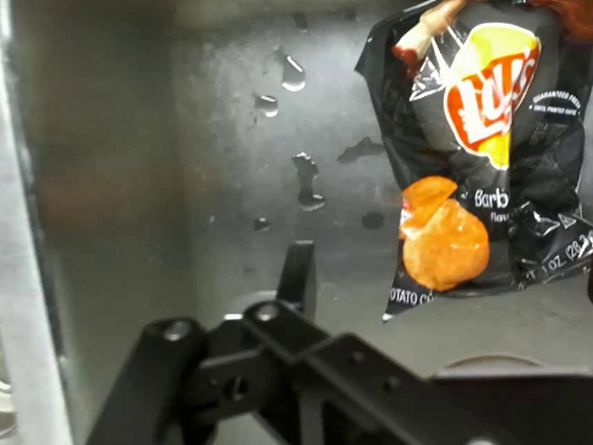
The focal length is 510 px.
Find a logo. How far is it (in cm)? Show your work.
Location: (497, 58)
Endpoints: (468, 152), (505, 23)
Apparent span = sqrt((505 - 468)^2 + (152 - 23)^2) = 134 px
Physical span ≈ 5.6 cm
Distance = focal length * physical span / apparent span = 510 * 5.6 / 134 = 21.3 cm
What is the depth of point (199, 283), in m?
0.30
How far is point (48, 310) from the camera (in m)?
0.19
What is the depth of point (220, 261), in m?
0.30
